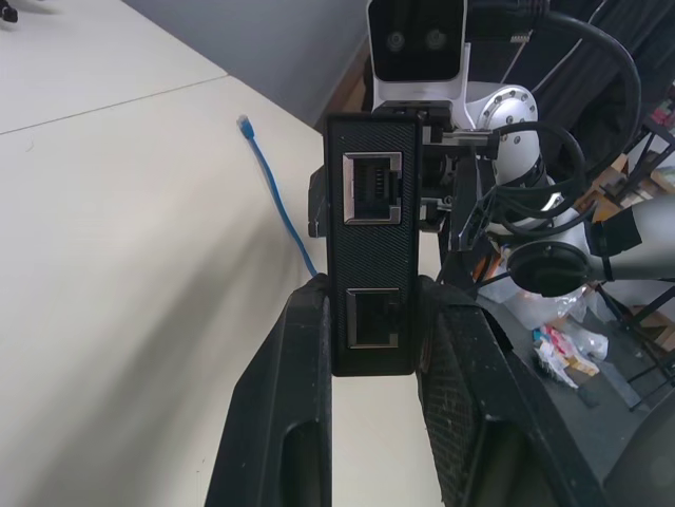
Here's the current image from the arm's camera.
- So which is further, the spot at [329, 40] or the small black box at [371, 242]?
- the spot at [329, 40]
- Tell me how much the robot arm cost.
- I can't tell what the robot arm cost from the photo.
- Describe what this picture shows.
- A black gripper holds a small black box with two ports above a white table where a blue cable lies, with a robot arm and clutter in the background.
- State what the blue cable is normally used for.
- It is normally used to connect devices to a wired network.
